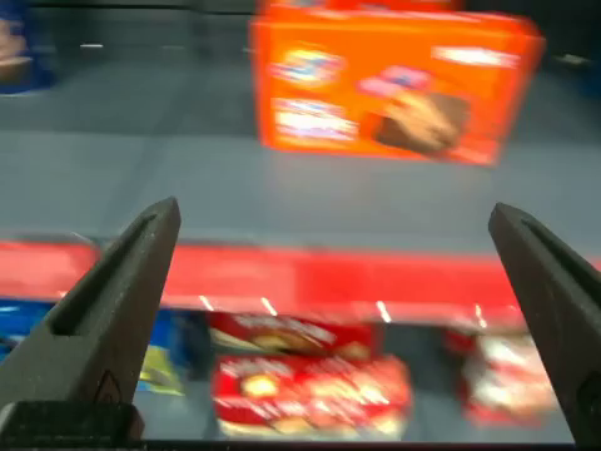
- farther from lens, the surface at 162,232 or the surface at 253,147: The surface at 253,147
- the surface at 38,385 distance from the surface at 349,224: 23 cm
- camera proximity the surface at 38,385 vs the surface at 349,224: The surface at 38,385
